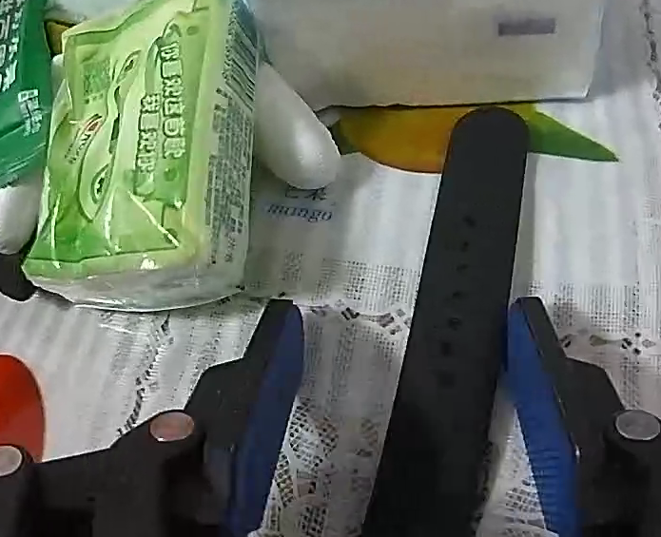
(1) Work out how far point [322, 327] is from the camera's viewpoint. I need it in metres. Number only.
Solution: 0.133
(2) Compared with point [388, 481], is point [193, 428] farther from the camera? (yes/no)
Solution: No
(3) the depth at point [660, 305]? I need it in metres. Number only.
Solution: 0.118
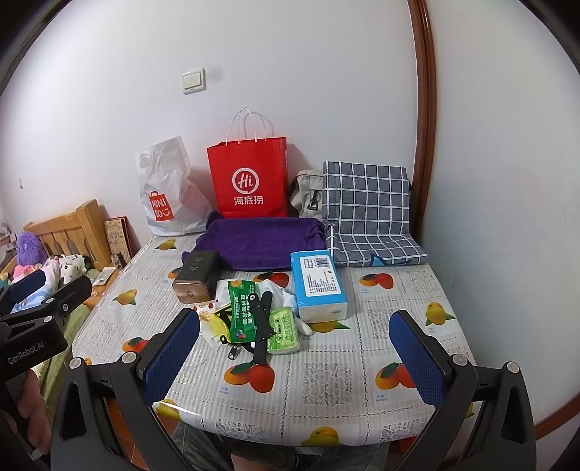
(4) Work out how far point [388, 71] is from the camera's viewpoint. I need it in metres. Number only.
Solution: 0.539
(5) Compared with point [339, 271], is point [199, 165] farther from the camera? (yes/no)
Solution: Yes
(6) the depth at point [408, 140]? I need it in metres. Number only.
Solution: 0.672
